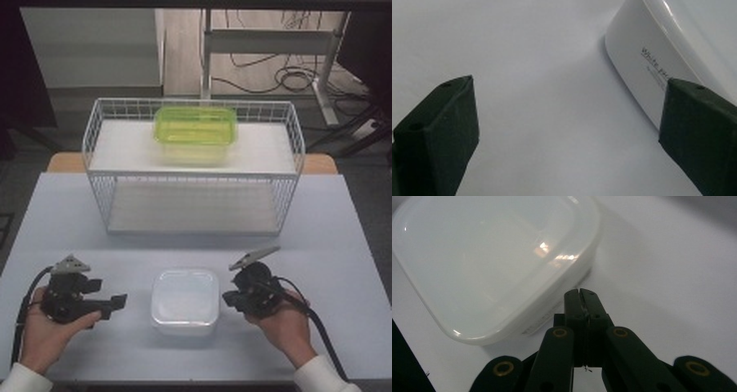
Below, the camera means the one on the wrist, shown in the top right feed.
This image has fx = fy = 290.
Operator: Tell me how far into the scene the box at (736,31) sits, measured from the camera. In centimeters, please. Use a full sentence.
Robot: The camera is separated from the box at (736,31) by 15 cm.
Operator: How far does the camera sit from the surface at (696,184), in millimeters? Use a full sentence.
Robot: Looking through the camera, the surface at (696,184) is about 91 mm away.
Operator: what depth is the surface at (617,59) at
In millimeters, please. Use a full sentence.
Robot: The estimated depth of the surface at (617,59) from the camera is 190 mm.
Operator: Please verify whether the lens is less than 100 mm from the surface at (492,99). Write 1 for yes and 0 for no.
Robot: 0
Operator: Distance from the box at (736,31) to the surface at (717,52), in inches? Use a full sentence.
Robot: A string stretched from the surface at (717,52) to the box at (736,31) would measure 1 in.
